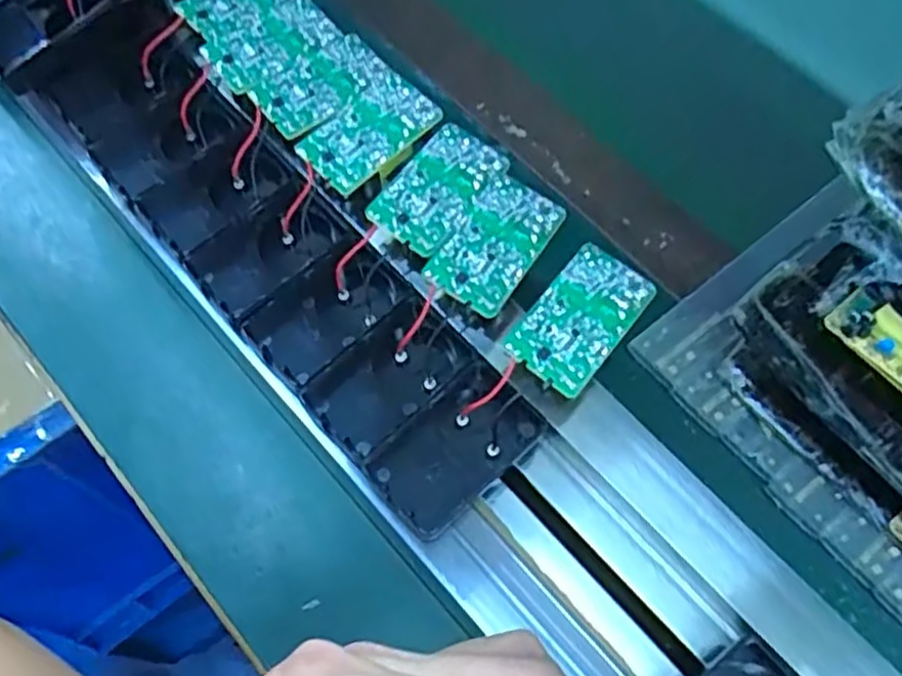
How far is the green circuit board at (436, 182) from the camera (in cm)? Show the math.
Endpoints: (479, 139), (391, 238)
Real span ≈ 6.0 cm
Apparent span = √((479 - 391)² + (238 - 139)²) = 132 px
Focal length ≈ 740 px
Depth = focal length × real span / apparent span = 740 × 6.0 / 132 = 33.6 cm
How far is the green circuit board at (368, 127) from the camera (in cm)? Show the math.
Endpoints: (317, 175), (421, 92)
Real span ≈ 6.2 cm
Apparent span = √((421 - 317)² + (175 - 92)²) = 133 px
Depth = focal length × real span / apparent span = 740 × 6.2 / 133 = 34.5 cm
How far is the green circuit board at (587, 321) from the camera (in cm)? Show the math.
Endpoints: (622, 262), (535, 376)
Real span ≈ 6.0 cm
Apparent span = √((622 - 535)² + (376 - 262)²) = 143 px
Depth = focal length × real span / apparent span = 740 × 6.0 / 143 = 31.0 cm
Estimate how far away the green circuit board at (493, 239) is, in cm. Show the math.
Endpoints: (532, 189), (454, 299)
Real span ≈ 5.9 cm
Apparent span = √((532 - 454)² + (299 - 189)²) = 135 px
Depth = focal length × real span / apparent span = 740 × 5.9 / 135 = 32.3 cm
